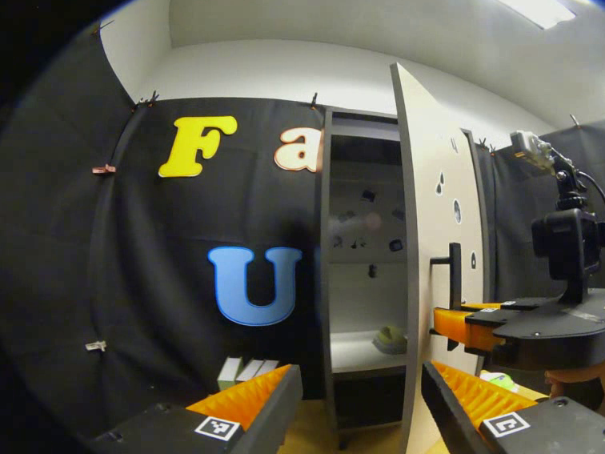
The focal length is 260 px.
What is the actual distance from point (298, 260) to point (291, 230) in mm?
119

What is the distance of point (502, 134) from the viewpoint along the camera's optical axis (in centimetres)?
127.9

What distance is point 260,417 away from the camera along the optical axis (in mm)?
79

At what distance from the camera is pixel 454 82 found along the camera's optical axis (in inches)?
52.94

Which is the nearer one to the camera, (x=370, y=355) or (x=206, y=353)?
(x=370, y=355)

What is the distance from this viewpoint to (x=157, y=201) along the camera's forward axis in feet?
2.658

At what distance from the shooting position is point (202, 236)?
2.669 feet

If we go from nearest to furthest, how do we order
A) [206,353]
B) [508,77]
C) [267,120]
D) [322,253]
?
[322,253], [206,353], [267,120], [508,77]

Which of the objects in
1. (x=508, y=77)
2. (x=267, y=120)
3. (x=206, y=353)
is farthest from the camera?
(x=508, y=77)

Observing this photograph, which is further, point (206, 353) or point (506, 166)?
point (506, 166)

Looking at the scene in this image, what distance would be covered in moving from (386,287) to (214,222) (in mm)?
611

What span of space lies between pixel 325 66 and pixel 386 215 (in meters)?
1.003

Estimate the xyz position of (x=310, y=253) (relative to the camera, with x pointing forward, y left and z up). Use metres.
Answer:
(0.868, -0.025, -0.102)

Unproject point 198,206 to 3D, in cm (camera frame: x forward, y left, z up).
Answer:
(82.9, 35.9, 8.4)

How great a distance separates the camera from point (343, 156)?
74.6 cm

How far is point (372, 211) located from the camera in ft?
2.624

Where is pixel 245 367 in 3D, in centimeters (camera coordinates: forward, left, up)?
(53.5, 16.1, -38.1)

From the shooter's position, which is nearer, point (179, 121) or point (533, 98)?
point (179, 121)

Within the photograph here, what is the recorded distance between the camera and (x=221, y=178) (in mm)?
856

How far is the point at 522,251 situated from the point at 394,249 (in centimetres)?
68.8

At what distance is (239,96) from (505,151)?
1350 millimetres

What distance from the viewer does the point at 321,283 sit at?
1.480ft

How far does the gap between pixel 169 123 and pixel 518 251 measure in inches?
64.44
